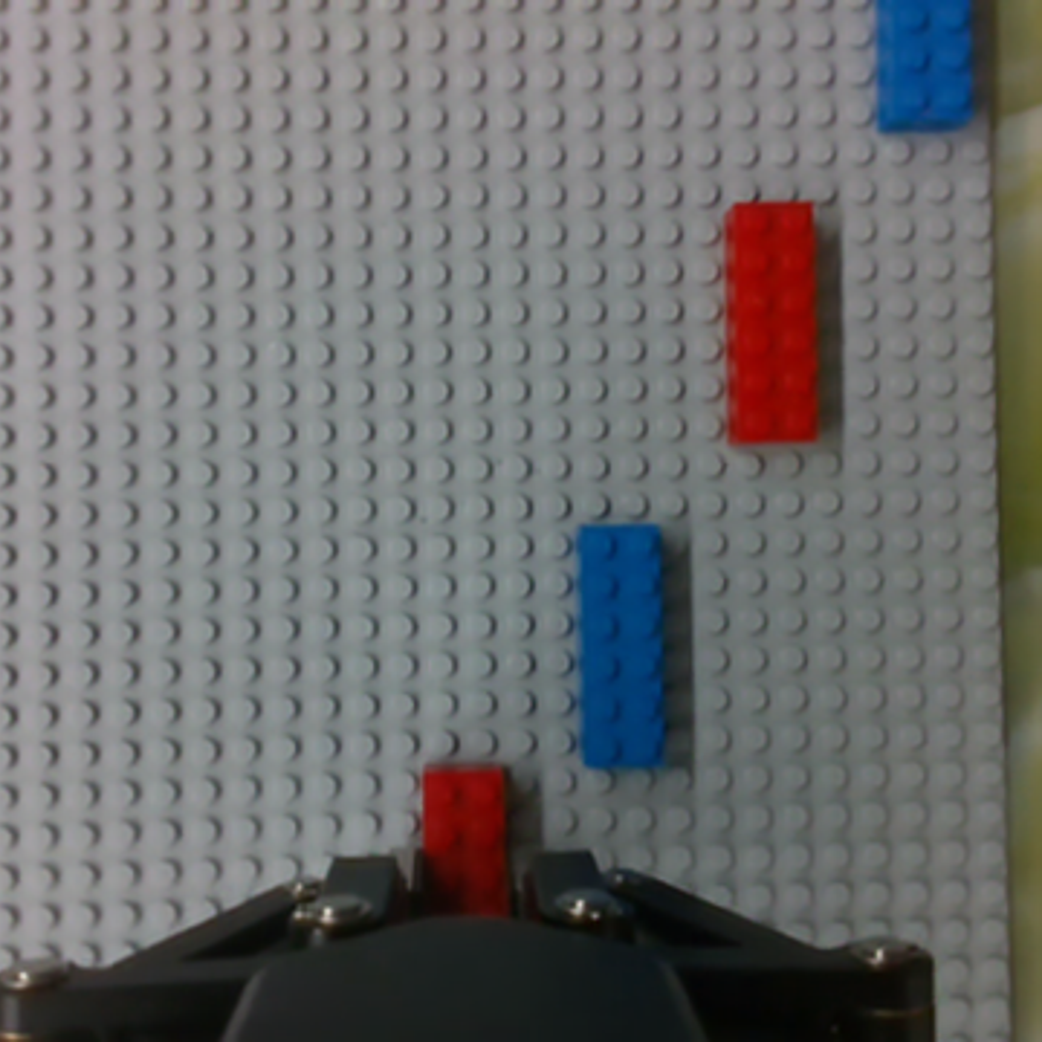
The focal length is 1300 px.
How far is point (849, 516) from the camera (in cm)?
26.7
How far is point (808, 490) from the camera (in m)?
0.267
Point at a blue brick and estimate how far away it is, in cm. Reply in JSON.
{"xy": [626, 644], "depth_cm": 25.5}
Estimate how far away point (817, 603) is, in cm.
26.6
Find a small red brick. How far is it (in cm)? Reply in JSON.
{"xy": [461, 826], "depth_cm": 25.4}
